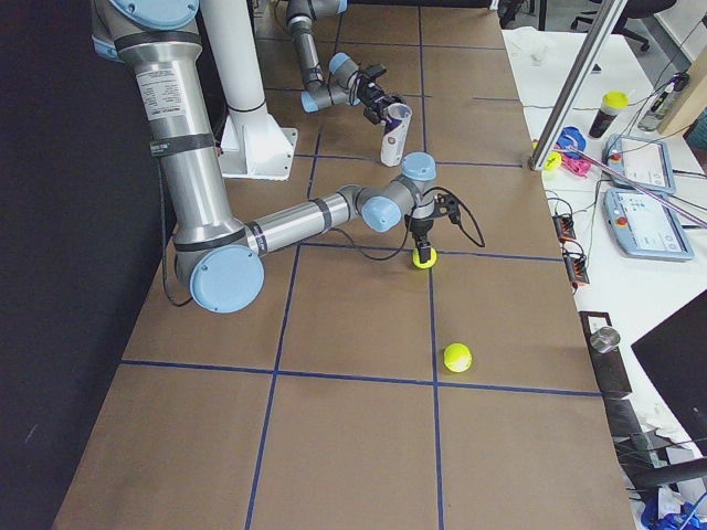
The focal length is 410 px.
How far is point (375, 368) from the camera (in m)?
1.030
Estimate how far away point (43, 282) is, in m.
0.861
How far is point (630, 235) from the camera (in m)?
1.366
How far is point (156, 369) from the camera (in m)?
1.028
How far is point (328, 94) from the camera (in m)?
1.453
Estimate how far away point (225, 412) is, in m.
0.968
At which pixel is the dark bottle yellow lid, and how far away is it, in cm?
(612, 102), 156.1 cm
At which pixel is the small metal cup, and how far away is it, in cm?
(603, 339), 108.3 cm
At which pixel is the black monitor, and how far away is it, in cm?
(672, 356), 89.4 cm
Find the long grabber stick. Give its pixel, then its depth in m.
(652, 193), 1.473 m
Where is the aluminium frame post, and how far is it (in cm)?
(608, 19), 101.6 cm
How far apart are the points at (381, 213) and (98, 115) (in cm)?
73.1
